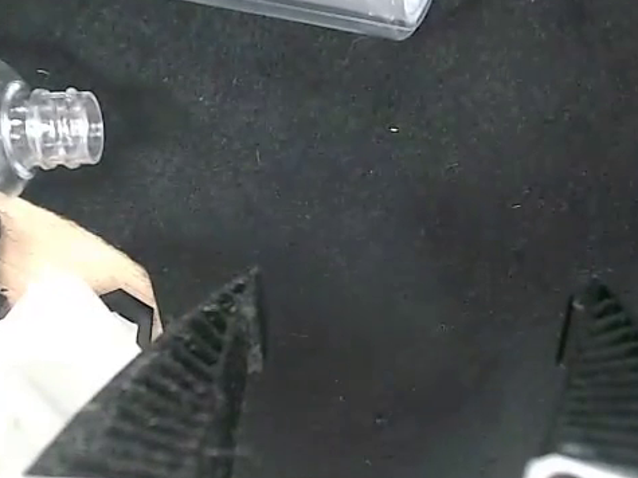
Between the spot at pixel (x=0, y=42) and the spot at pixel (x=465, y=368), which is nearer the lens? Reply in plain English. Looks like the spot at pixel (x=0, y=42).
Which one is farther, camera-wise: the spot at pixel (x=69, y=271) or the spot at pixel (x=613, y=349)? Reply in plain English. The spot at pixel (x=69, y=271) lies farther out.
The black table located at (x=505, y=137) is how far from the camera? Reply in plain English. It's roughly 17.9 cm from the lens.
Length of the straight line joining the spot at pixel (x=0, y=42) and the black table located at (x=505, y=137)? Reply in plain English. Close to 14.1 cm.
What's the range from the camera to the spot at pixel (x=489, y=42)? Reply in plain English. Close to 16.7 cm.
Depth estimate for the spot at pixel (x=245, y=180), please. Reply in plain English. 17.9 cm, roughly.
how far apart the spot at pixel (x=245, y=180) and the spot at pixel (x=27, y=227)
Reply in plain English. Close to 6.6 cm.
